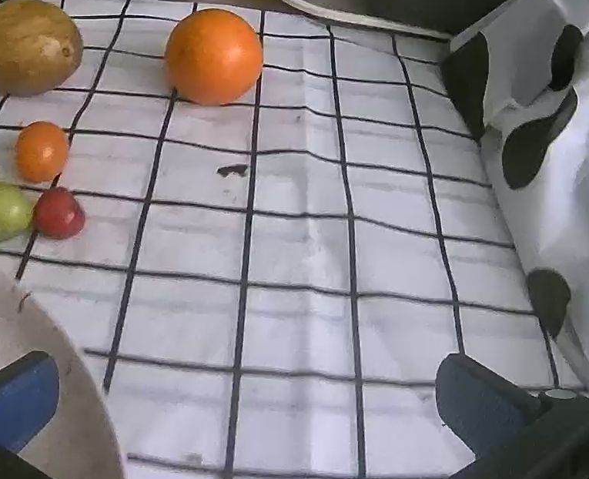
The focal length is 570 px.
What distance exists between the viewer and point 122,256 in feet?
0.774

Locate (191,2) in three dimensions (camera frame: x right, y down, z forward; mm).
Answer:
(-70, -163, 370)

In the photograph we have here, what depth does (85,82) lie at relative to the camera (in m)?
0.305

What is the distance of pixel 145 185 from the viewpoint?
0.862 feet

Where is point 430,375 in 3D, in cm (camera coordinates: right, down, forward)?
(5.5, 5.5, 22.4)

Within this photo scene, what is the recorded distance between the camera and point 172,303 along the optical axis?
22.5 centimetres

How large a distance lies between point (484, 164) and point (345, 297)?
0.418ft

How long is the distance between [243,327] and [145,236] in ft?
0.199

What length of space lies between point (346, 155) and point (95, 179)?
12.7 cm

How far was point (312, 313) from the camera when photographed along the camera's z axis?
23.3 centimetres

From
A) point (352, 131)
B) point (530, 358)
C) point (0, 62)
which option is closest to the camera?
point (530, 358)

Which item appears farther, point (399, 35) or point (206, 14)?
point (399, 35)

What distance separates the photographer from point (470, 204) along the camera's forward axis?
0.291 metres

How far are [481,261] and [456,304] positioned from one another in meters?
0.032

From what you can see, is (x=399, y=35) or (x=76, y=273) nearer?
(x=76, y=273)

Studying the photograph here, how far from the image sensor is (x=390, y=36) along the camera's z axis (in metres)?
0.390

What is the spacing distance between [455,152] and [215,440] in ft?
0.678

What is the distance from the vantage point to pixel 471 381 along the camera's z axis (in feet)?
0.374

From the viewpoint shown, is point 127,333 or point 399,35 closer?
point 127,333

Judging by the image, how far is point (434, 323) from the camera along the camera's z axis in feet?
0.788

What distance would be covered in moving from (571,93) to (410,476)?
205 millimetres

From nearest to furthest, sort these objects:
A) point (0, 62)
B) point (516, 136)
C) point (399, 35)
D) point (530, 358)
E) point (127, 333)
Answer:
point (127, 333)
point (530, 358)
point (0, 62)
point (516, 136)
point (399, 35)

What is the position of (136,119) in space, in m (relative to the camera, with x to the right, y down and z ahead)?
(-0.082, -0.062, 0.289)
